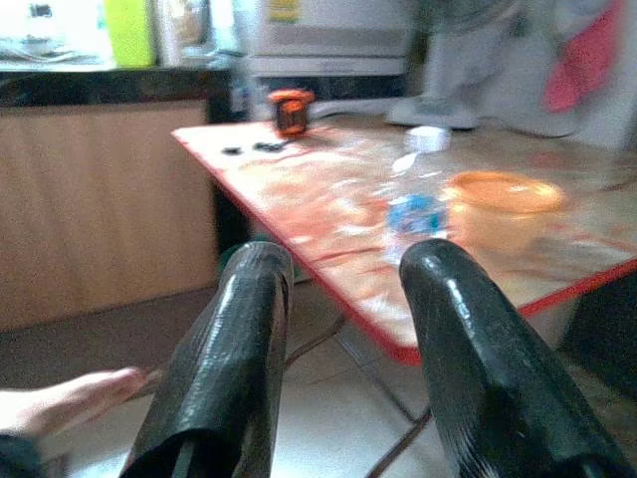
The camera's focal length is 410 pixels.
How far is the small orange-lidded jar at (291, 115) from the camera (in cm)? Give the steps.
Real size ≈ 10.3 cm
Edges: (291, 89), (291, 137)
Apparent size = 137 - 89 = 48 px
Distance = focal length * real size / apparent size = 410 * 10.3 / 48 = 88.0 cm
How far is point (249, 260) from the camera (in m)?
0.089
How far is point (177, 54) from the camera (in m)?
1.199
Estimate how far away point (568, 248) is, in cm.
45.8
